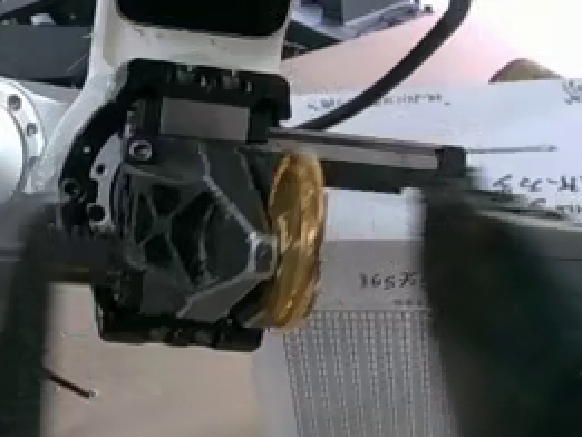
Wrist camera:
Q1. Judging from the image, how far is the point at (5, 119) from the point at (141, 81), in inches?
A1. Somewhere around 4.9 in.

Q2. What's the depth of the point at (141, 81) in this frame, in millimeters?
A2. Close to 194 mm.

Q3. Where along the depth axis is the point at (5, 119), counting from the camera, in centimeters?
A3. I'd say 29.9 cm.

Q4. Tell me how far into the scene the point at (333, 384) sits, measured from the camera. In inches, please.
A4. Depth: 13.9 in.

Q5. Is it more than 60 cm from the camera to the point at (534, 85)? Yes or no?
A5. no

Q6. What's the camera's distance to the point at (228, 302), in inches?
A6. About 7.4 in.

